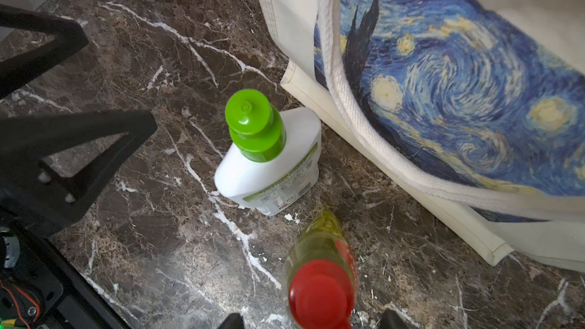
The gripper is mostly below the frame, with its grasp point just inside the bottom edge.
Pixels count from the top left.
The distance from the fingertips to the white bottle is 9 centimeters.
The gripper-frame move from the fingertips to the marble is 26 centimeters to the right, 17 centimeters down and 12 centimeters forward.
